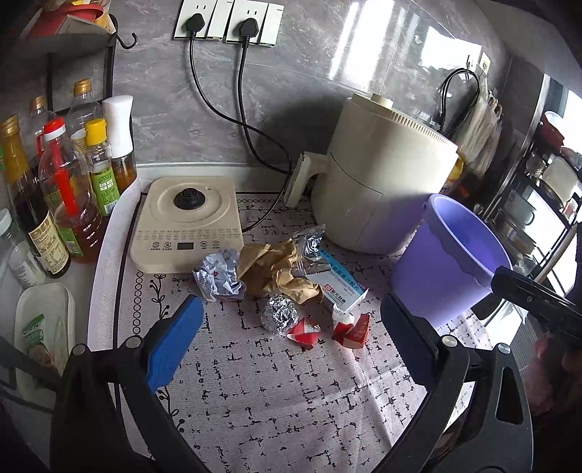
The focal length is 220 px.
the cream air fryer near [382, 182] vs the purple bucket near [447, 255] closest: The purple bucket.
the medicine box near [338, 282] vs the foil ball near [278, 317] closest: The foil ball.
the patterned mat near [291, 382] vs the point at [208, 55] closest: The patterned mat near [291, 382].
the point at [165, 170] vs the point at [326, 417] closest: The point at [326, 417].
